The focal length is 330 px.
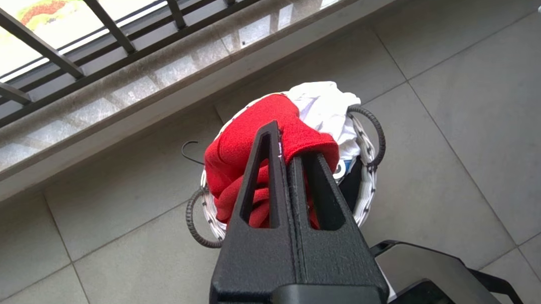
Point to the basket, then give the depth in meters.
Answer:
(367,201), 0.702 meters

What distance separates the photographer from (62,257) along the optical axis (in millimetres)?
995

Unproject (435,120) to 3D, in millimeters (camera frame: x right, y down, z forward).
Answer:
(533, -103, 1088)

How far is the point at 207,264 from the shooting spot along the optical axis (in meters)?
1.010

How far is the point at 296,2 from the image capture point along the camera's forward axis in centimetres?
84.6

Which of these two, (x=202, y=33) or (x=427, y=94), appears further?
(x=427, y=94)

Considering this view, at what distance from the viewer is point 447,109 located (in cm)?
109.5

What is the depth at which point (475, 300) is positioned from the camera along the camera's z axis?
0.781 m

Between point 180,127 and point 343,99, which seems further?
point 180,127

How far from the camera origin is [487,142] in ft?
3.578

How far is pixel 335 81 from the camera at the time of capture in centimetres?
108.3

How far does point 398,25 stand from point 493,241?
0.758m

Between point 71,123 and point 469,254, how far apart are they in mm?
1203

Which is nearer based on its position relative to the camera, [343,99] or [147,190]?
[343,99]

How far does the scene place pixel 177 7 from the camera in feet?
2.276

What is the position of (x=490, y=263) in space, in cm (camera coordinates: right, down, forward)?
(68.1, 34.6, 105.2)

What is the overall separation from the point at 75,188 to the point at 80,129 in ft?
1.084

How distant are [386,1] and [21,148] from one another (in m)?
1.087
